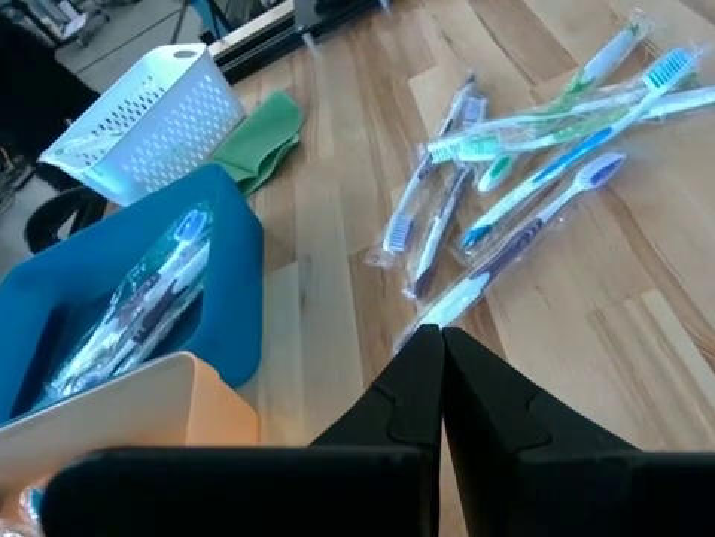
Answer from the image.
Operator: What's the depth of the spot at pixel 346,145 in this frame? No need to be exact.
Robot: 46 cm
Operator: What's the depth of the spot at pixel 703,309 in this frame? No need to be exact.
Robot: 22 cm
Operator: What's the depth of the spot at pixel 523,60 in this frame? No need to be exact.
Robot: 41 cm
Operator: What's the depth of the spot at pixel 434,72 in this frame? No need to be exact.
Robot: 46 cm
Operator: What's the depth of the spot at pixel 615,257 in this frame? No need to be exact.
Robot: 26 cm
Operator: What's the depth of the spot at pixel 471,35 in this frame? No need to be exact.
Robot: 47 cm
